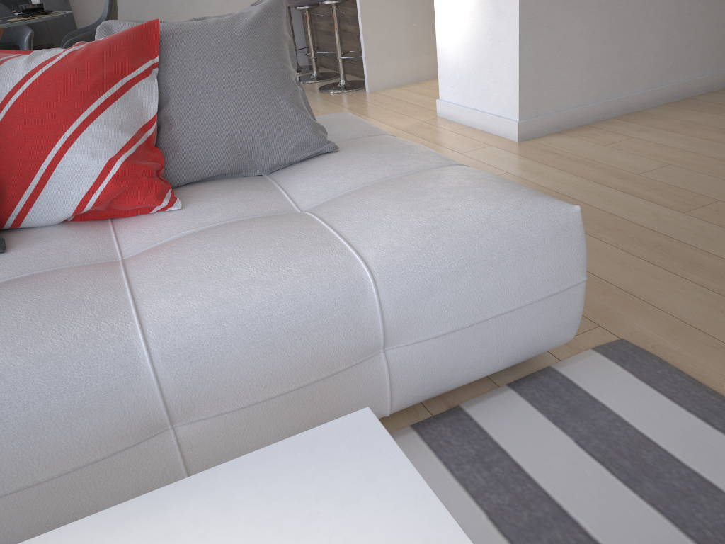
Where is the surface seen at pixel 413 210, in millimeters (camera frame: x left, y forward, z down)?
(-106, 1320, -130)

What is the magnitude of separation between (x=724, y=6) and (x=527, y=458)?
322 cm

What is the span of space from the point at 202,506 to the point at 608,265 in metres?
1.58

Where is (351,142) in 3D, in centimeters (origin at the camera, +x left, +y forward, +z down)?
(3, 186, -39)

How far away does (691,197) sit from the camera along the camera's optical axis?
2275mm

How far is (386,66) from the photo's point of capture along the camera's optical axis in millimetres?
4567

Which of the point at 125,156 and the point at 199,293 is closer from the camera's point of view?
the point at 199,293

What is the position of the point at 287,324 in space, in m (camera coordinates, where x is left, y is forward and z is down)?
(0.13, 1.10, 0.09)

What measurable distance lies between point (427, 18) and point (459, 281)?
383 cm

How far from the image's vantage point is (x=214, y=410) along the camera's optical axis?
110 centimetres

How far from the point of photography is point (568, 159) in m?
2.80

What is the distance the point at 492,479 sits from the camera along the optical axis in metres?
1.19

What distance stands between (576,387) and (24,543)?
1123 millimetres

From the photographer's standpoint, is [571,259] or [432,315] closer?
[432,315]

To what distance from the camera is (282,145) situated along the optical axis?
5.48 feet

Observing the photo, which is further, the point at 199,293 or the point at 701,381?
the point at 701,381

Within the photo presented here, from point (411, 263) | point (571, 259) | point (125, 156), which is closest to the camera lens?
point (411, 263)

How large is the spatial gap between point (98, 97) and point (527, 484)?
124 cm

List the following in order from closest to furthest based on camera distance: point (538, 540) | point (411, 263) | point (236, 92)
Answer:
1. point (538, 540)
2. point (411, 263)
3. point (236, 92)

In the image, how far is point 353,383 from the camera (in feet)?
3.96

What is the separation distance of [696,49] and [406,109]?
5.40ft

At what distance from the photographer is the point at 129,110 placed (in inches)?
58.6

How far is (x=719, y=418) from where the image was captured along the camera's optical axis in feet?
4.16
